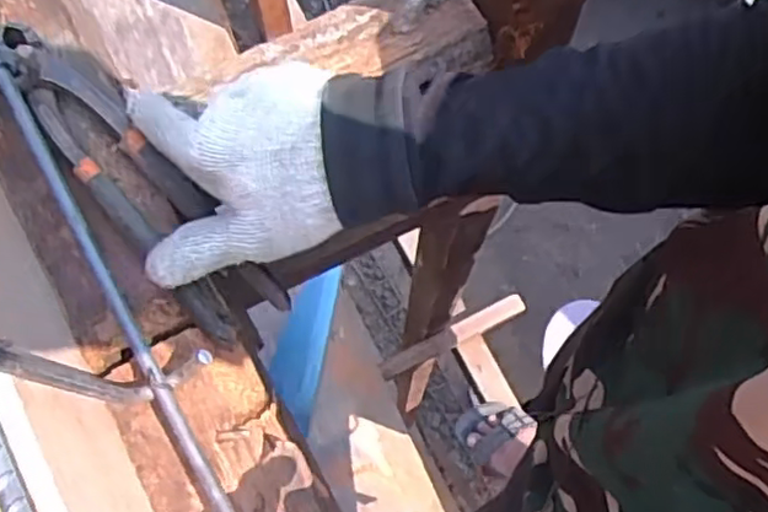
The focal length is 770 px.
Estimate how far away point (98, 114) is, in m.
0.423
